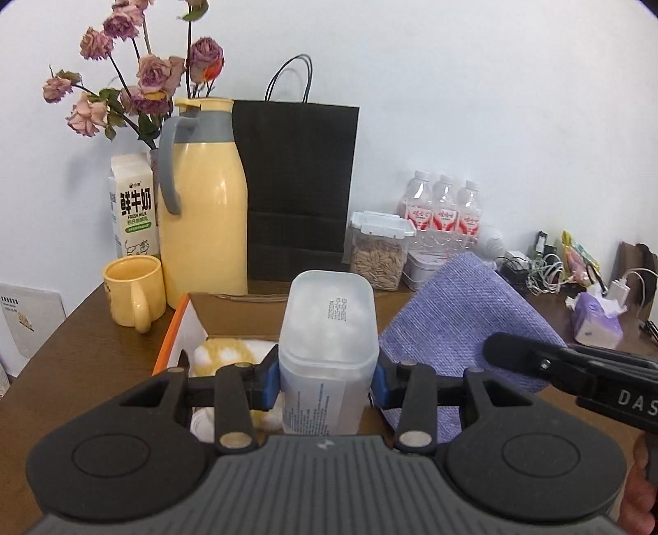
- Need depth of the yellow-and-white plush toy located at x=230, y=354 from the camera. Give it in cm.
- 26.5 cm
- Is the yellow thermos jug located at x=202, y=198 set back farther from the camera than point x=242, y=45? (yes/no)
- No
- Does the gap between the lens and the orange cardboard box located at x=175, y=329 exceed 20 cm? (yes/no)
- Yes
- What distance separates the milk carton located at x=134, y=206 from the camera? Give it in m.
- 0.436 m
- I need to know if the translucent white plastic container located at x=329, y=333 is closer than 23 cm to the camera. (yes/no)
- Yes
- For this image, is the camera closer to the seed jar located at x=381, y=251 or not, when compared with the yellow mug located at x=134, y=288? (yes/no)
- No
